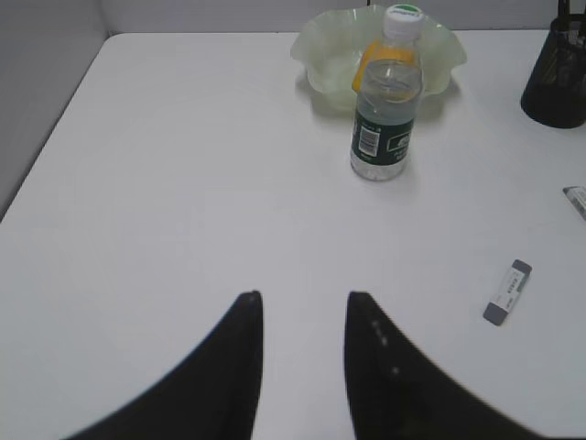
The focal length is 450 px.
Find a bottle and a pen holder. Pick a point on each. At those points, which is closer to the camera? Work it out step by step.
Bottle: at (391, 86), depth ~ 39.8 cm
Pen holder: at (554, 96), depth ~ 50.8 cm
Depths: 39.8 < 50.8
Closer: bottle
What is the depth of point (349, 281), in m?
0.40
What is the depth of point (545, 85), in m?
0.51
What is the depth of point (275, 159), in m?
0.50
